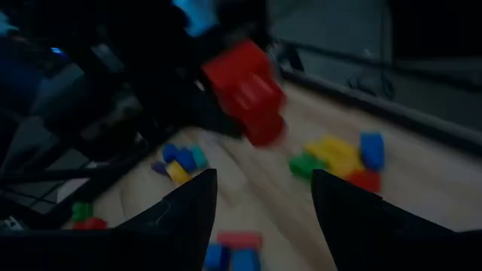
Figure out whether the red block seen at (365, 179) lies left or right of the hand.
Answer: right
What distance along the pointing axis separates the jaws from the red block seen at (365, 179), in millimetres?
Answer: 224
